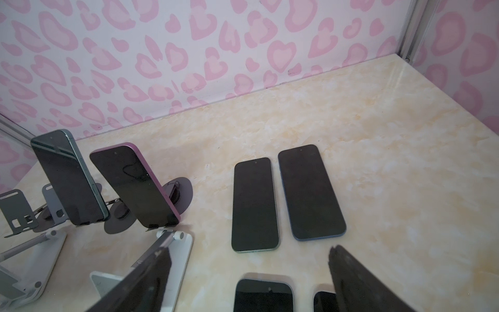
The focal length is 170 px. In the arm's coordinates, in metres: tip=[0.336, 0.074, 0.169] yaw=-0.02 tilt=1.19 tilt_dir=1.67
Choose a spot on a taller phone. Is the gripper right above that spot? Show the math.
Taller phone: at (54, 146)
Spot straight below the gripper: (282, 288)
Gap right in the picture ≈ -0.302 m
Gap up in the picture ≈ 0.163 m
Picture right, in the arm's axes = (cos(yaw), sin(yaw)) = (cos(-0.02), sin(-0.02)) = (1.000, -0.020)
Picture up, in the arm's axes = (-sin(yaw), cos(yaw)) = (0.020, 1.000)
Move = gap right · picture right + gap up · picture up = -0.302 · (1.000, -0.020) + 0.163 · (0.020, 1.000) = (-0.299, 0.169) m
New position = tip + move = (0.336, 0.074) + (-0.299, 0.169) = (0.037, 0.243) m
Distance to move = √((-0.299)² + 0.169²) = 0.343 m
Lined up (within 0.02 m)? 0.343 ≥ 0.02, so no
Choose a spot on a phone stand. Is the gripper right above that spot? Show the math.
Phone stand: at (104, 281)
Spot straight below the gripper: (282, 288)
Gap right in the picture ≈ -0.182 m
Gap up in the picture ≈ 0.005 m
Picture right, in the arm's axes = (cos(yaw), sin(yaw)) = (cos(-0.02), sin(-0.02)) = (1.000, -0.020)
Picture up, in the arm's axes = (-sin(yaw), cos(yaw)) = (0.020, 1.000)
Move = gap right · picture right + gap up · picture up = -0.182 · (1.000, -0.020) + 0.005 · (0.020, 1.000) = (-0.182, 0.009) m
New position = tip + move = (0.336, 0.074) + (-0.182, 0.009) = (0.154, 0.083) m
Distance to move = √((-0.182)² + 0.009²) = 0.182 m
Lined up (within 0.02 m)? 0.182 ≥ 0.02, so no
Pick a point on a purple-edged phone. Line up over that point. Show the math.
Purple-edged phone: at (118, 160)
Spot straight below the gripper: (282, 288)
Gap right in the picture ≈ -0.185 m
Gap up in the picture ≈ 0.126 m
Picture right, in the arm's axes = (cos(yaw), sin(yaw)) = (cos(-0.02), sin(-0.02)) = (1.000, -0.020)
Picture up, in the arm's axes = (-sin(yaw), cos(yaw)) = (0.020, 1.000)
Move = gap right · picture right + gap up · picture up = -0.185 · (1.000, -0.020) + 0.126 · (0.020, 1.000) = (-0.182, 0.130) m
New position = tip + move = (0.336, 0.074) + (-0.182, 0.130) = (0.154, 0.204) m
Distance to move = √((-0.182)² + 0.130²) = 0.224 m
Lined up already (within 0.02 m)? 0.224 ≥ 0.02, so no
